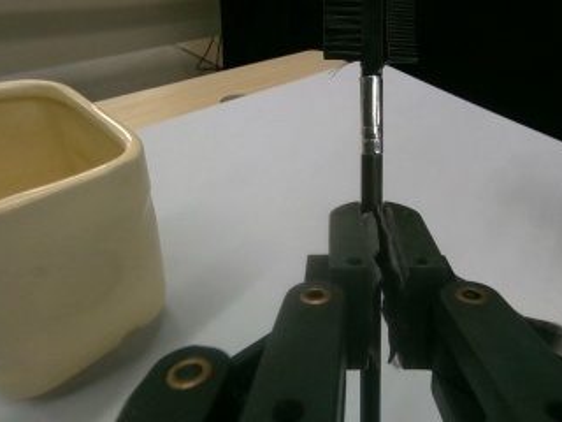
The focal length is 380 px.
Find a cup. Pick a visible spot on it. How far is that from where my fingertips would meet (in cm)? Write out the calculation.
Where the fingertips would meet: pixel (368, 236), depth ≈ 11.4 cm
Cup: pixel (65, 278), depth ≈ 14.3 cm
Forward = object depth - fingertip depth = 14.3 - 11.4 = 2.9 cm
Right of the fingertips ≈ -11.2 cm
Down from the fingertips ≈ 1.8 cm
Straight-line distance = √(forward² + right² + down²) = √(2.9² + (-11.2)² + 1.8²) = 11.7 cm
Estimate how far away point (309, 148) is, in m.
0.374
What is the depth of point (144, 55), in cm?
149.0
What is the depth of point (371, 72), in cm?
9.4
